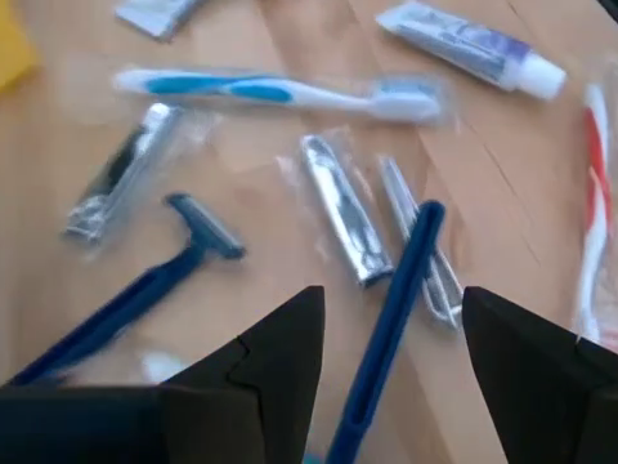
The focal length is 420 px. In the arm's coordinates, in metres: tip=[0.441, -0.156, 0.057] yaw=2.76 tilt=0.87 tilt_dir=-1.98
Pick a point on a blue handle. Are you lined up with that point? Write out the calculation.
Blue handle: pixel (408, 279)
Spot straight below the gripper: (386, 347)
Offset right in the picture ≈ 0.009 m
Offset up in the picture ≈ 0.024 m
Picture right, in the arm's axes = (cos(yaw), sin(yaw)) = (cos(2.76), sin(2.76)) = (-0.928, 0.372)
Picture up, in the arm's axes = (-sin(yaw), cos(yaw)) = (-0.372, -0.928)
Move = offset right × picture right + offset up × picture up = 0.009 × (-0.928, 0.372) + 0.024 × (-0.372, -0.928) = (-0.017, -0.019) m
New position = tip + move = (0.441, -0.156) + (-0.017, -0.019) = (0.424, -0.175) m
Length of the move = √((-0.017)² + (-0.019)²) = 0.025 m
Lined up (within 0.02 m)? 0.025 ≥ 0.02, so no
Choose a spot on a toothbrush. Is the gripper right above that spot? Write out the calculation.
Toothbrush: pixel (402, 102)
Spot straight below the gripper: (386, 347)
Offset right in the picture ≈ 0.012 m
Offset up in the picture ≈ 0.116 m
Picture right, in the arm's axes = (cos(yaw), sin(yaw)) = (cos(2.76), sin(2.76)) = (-0.928, 0.372)
Picture up, in the arm's axes = (-sin(yaw), cos(yaw)) = (-0.372, -0.928)
Move = offset right × picture right + offset up × picture up = 0.012 × (-0.928, 0.372) + 0.116 × (-0.372, -0.928) = (-0.054, -0.103) m
New position = tip + move = (0.441, -0.156) + (-0.054, -0.103) = (0.387, -0.259) m
Length of the move = √((-0.054)² + (-0.103)²) = 0.116 m
Lined up (within 0.02 m)? 0.116 ≥ 0.02, so no
